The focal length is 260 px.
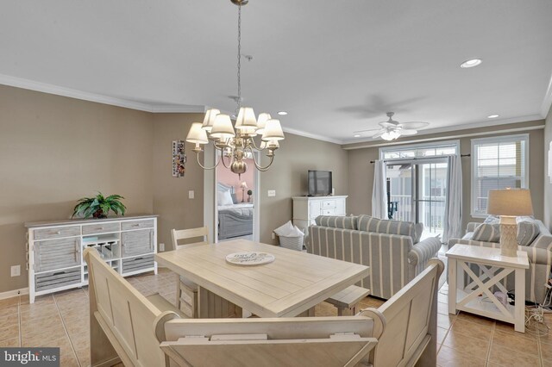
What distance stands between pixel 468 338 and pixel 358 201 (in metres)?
5.23

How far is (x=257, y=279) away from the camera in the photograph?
164 cm

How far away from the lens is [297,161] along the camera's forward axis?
19.9 feet

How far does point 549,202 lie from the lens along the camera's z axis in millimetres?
3799

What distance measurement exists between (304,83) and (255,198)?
2.58 metres

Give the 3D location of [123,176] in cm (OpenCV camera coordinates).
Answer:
(-226, -11, 392)

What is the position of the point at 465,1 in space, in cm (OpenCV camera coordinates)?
(126, -122, 176)

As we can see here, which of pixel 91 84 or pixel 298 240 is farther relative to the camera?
pixel 298 240

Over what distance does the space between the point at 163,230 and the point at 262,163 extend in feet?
7.28

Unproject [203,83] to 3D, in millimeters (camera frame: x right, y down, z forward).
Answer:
(-871, -1215, 3203)

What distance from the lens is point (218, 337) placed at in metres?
0.76

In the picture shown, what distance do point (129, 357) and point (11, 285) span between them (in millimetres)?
2930

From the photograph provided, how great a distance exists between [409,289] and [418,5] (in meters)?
1.85

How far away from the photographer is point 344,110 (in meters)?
4.41

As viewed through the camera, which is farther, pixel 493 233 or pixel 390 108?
pixel 390 108

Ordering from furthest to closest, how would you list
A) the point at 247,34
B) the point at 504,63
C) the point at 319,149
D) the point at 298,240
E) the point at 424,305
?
1. the point at 319,149
2. the point at 298,240
3. the point at 504,63
4. the point at 247,34
5. the point at 424,305

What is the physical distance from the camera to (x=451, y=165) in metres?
5.68

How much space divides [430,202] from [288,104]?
433 cm

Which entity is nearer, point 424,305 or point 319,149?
point 424,305

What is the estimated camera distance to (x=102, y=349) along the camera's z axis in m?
1.93

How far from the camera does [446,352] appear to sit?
2064 mm

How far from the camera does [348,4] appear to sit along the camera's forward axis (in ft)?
5.94

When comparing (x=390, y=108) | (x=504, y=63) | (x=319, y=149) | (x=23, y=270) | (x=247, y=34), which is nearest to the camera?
(x=247, y=34)
